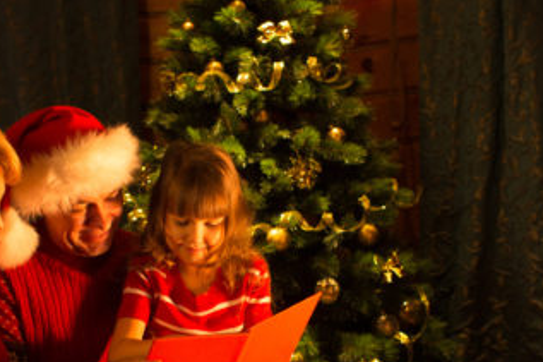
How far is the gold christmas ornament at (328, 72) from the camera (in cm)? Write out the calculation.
Opposite edges: (306, 70), (351, 77)
Physical size ≈ 13.0 cm
Apparent size = √((351 - 306)² + (77 - 70)²) = 46 px
Focal length ≈ 1020 px
Depth = focal length · physical size / apparent size = 1020 · 13.0 / 46 = 288.3 cm
